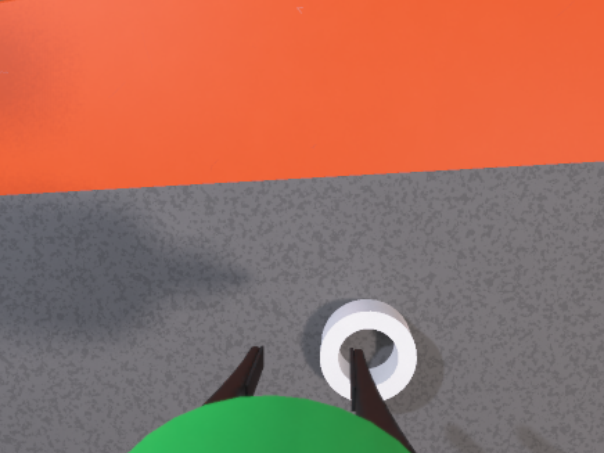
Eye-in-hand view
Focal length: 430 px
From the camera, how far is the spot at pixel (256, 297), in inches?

9.8

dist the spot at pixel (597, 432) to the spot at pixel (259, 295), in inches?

8.4

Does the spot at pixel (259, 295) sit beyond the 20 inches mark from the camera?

Nope

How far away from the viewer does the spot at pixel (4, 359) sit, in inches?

10.6

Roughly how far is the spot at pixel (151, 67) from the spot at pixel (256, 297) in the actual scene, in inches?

5.3

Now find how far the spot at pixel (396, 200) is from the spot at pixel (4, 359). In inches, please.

9.6

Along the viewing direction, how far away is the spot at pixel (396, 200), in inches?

9.2

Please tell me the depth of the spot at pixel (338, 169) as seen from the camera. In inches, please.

9.2

